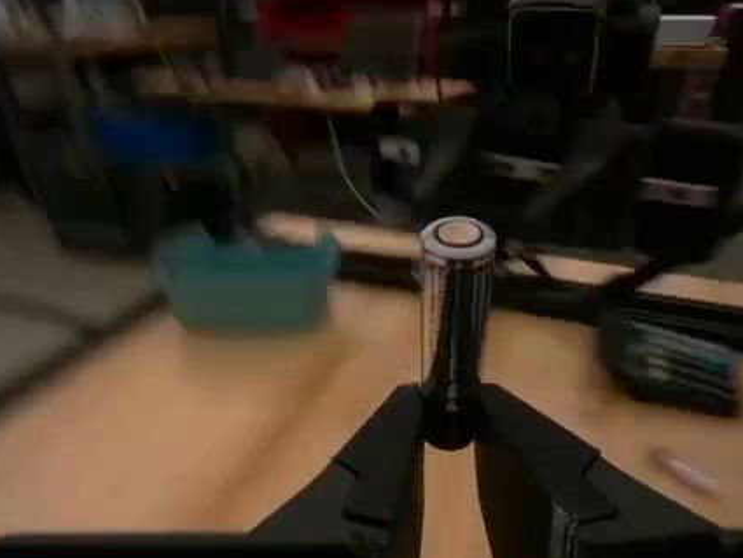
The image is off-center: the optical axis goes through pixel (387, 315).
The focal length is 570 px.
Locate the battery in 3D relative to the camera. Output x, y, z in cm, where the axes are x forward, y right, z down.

(9.2, 1.2, -1.2)

